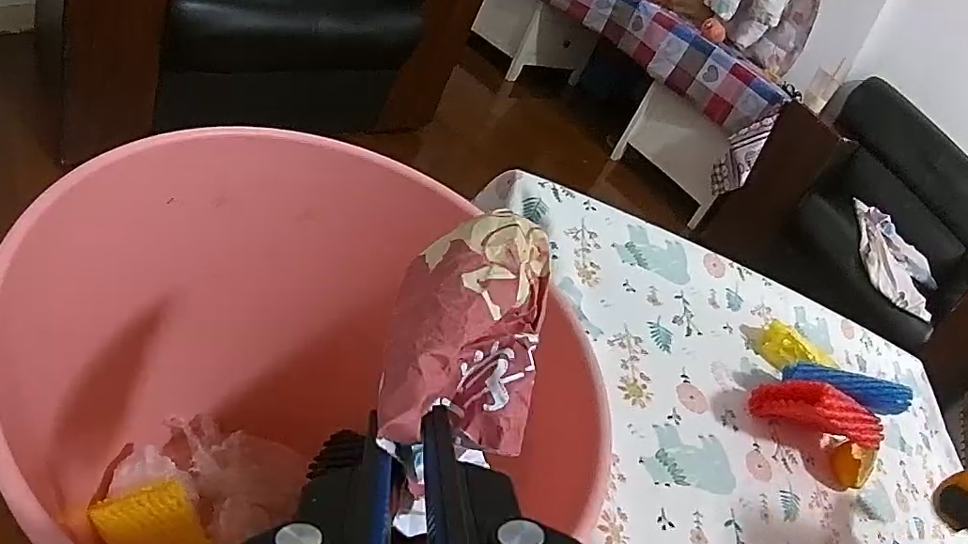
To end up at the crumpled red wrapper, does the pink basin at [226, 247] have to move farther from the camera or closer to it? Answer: closer
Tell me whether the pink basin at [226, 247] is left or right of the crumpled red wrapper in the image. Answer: left
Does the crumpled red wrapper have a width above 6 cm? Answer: no
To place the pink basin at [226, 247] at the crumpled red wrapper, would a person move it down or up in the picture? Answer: down
